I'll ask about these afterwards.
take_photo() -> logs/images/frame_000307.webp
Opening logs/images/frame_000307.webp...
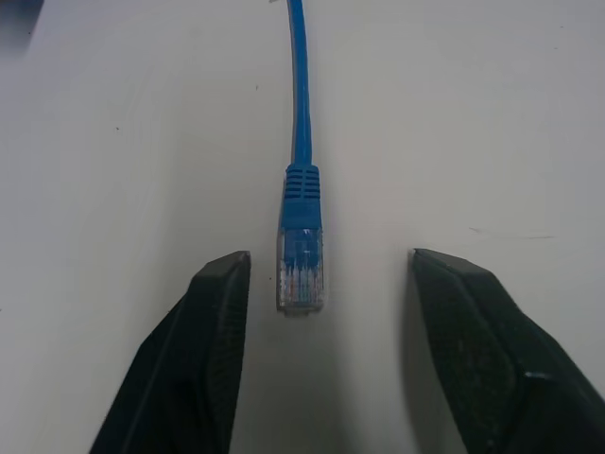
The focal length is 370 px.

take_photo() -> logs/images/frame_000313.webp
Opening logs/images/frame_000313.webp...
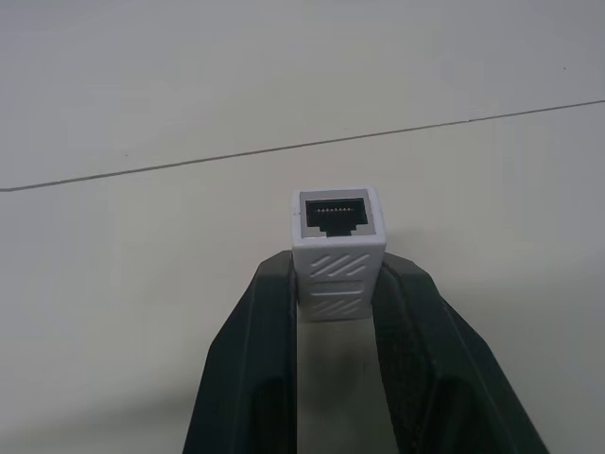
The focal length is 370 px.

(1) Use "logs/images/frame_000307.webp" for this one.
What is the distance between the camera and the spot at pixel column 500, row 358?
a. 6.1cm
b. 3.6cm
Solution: a
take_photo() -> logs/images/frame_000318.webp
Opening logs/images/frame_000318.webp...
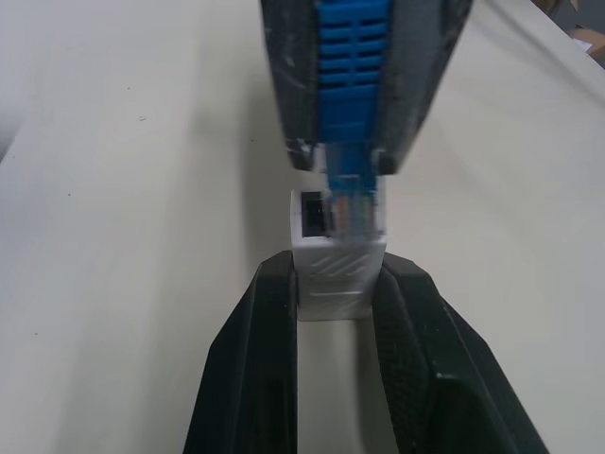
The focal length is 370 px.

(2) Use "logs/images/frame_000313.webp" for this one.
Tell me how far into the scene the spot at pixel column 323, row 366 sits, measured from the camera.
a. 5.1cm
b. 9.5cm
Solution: b
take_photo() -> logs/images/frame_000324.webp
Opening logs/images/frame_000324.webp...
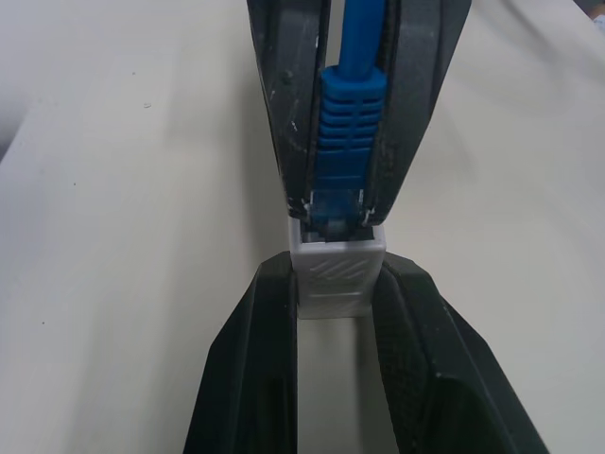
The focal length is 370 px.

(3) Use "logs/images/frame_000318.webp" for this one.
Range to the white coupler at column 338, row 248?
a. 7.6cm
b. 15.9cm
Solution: a
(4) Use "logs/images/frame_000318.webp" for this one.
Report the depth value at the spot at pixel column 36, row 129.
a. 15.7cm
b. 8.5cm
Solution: a
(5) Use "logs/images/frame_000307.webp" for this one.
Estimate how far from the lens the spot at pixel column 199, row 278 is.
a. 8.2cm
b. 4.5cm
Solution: a
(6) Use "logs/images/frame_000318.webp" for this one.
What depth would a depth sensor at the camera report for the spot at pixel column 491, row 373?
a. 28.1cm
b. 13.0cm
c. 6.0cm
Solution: c
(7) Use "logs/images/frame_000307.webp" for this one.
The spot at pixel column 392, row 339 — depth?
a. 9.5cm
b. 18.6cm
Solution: a
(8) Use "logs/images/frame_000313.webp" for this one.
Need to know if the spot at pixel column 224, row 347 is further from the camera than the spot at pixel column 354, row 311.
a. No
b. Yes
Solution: a
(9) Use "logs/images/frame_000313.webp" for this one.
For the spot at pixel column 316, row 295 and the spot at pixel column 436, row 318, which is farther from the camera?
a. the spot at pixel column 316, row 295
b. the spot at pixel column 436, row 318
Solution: a
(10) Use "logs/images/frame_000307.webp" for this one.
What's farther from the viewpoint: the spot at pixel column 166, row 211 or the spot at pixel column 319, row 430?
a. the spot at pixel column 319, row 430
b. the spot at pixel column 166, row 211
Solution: b
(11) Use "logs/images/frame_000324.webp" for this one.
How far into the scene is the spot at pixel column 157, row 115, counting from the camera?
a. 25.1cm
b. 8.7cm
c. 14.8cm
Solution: c
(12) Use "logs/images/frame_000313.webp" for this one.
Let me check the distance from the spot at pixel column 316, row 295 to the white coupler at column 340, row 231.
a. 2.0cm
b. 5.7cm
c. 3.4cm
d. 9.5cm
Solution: a
